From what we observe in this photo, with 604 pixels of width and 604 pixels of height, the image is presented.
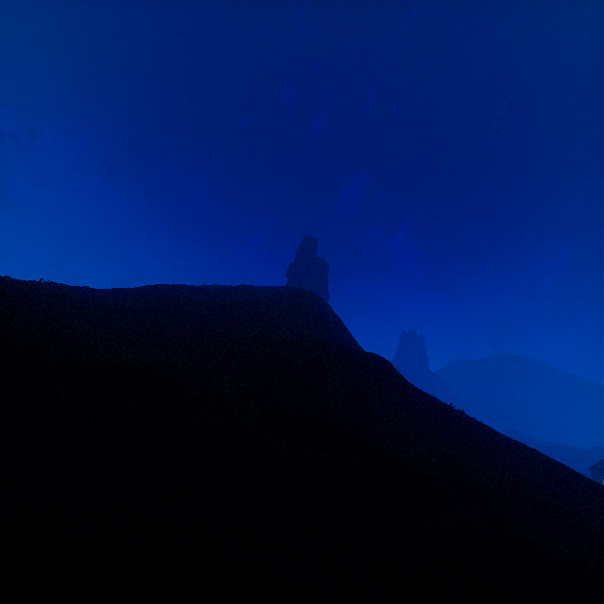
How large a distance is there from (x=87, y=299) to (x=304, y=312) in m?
24.5

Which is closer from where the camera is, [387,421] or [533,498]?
[533,498]

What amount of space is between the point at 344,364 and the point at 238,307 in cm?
1643

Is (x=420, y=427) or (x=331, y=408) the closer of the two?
(x=331, y=408)

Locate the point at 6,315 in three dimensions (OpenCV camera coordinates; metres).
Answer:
(-17.05, 0.79, 17.41)

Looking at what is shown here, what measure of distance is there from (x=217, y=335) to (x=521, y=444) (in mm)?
29285

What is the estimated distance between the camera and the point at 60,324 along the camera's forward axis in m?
20.7

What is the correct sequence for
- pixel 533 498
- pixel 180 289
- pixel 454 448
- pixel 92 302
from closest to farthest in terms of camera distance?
pixel 533 498 → pixel 454 448 → pixel 92 302 → pixel 180 289

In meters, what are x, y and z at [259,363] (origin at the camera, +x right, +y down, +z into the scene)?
(-3.15, 4.53, 22.12)

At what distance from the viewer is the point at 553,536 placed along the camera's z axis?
49.8 ft

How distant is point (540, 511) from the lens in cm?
1722

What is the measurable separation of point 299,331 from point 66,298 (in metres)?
22.2

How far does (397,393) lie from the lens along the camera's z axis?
2705 cm

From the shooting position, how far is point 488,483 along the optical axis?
17.7 m

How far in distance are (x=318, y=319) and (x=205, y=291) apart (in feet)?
55.1

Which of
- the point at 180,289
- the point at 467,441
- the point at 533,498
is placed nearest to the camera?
the point at 533,498

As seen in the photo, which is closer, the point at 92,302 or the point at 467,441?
the point at 467,441

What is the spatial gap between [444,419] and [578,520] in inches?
380

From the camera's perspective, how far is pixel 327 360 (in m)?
25.0

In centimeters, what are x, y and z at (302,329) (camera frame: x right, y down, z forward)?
(6, 347, 3766)

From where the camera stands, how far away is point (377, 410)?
24.2m

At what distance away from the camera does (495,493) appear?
17172 mm

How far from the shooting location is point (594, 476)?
6450cm
